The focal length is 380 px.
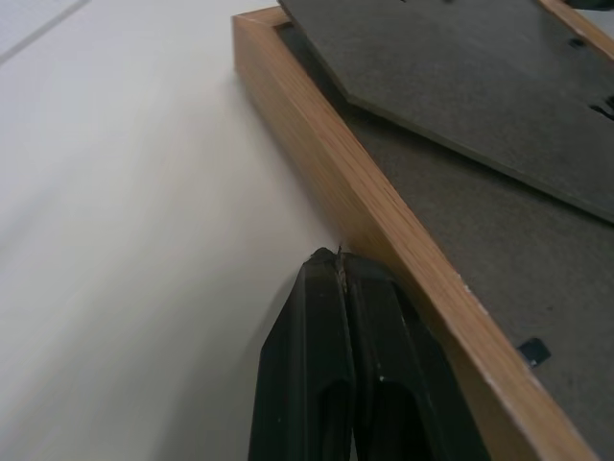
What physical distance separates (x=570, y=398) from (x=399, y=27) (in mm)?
109

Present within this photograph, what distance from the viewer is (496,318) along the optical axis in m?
0.09

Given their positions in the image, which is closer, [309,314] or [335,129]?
[309,314]

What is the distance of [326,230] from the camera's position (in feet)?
0.37

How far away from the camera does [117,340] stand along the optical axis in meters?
0.09

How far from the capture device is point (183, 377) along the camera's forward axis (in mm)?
90

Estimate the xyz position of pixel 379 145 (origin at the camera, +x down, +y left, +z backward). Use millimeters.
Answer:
(-23, -20, -103)

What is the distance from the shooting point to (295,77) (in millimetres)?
104

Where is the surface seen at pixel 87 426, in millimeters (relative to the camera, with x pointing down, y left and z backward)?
(44, 49, -83)

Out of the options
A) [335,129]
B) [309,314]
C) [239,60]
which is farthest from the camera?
[239,60]

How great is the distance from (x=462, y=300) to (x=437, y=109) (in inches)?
2.01

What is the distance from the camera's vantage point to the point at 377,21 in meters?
0.12

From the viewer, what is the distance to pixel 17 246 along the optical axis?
0.10m

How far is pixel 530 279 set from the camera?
9.1 cm

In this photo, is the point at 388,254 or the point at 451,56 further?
the point at 451,56

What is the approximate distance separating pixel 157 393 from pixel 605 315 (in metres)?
0.11

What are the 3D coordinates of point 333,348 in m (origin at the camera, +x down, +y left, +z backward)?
(0.019, -0.004, -0.061)

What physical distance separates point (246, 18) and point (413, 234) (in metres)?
0.09

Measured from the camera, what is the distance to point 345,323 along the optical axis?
0.215 ft

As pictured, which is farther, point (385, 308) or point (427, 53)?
point (427, 53)

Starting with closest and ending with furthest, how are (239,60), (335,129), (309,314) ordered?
(309,314), (335,129), (239,60)

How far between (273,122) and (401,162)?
0.04m

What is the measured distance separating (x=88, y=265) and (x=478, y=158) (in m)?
0.11
